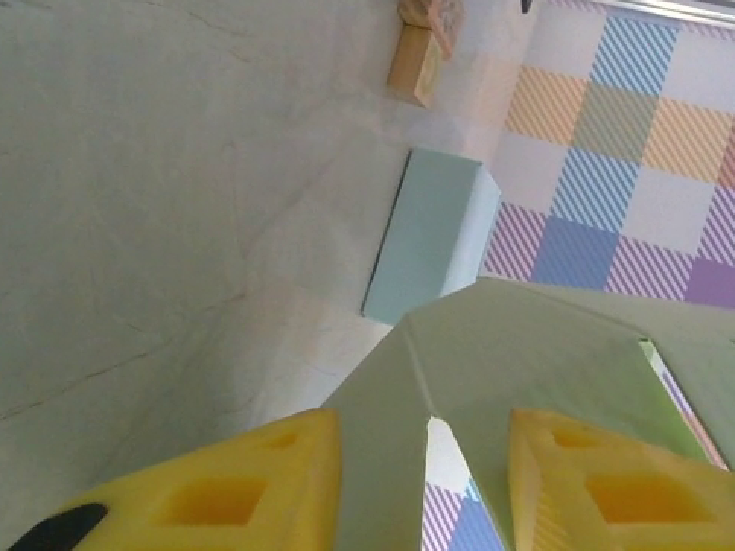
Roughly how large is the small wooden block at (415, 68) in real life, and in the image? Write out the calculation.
Real size ≈ 3.4 cm
Edge pixels: (406, 101), (427, 30)
Apparent size = √((427 − 406)² + (101 − 30)²) = 74 px
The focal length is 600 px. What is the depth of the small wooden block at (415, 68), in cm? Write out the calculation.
Distance from the camera = focal length × real size / apparent size = 600 × 3.4 / 74 = 27.6 cm
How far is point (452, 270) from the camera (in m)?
0.341
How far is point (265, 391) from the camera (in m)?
0.244
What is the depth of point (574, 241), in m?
0.728
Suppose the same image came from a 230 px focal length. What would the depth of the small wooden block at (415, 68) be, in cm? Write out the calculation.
Distance from the camera = focal length × real size / apparent size = 230 × 3.4 / 74 = 10.6 cm
